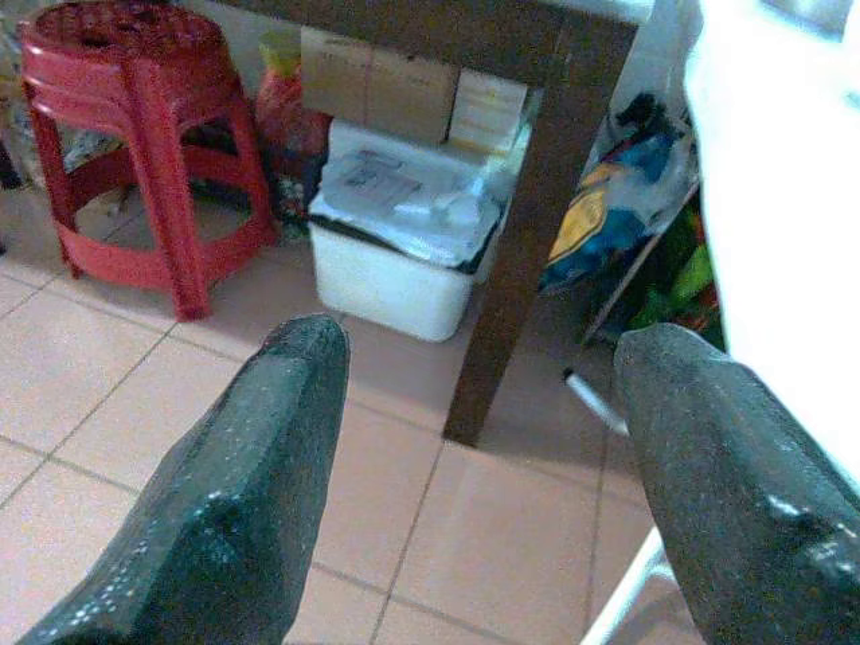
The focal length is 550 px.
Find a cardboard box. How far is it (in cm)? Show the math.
Pixel: (378, 88)
Endpoints: (303, 67), (451, 108)
Apparent span = √((451 − 303)² + (108 − 67)²) = 154 px
True span ≈ 29.5 cm
Depth = focal length × true span ÷ apparent span = 550 × 29.5 ÷ 154 = 105.4 cm
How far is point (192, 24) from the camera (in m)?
0.91
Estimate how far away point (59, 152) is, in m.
0.93
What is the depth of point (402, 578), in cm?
79.2
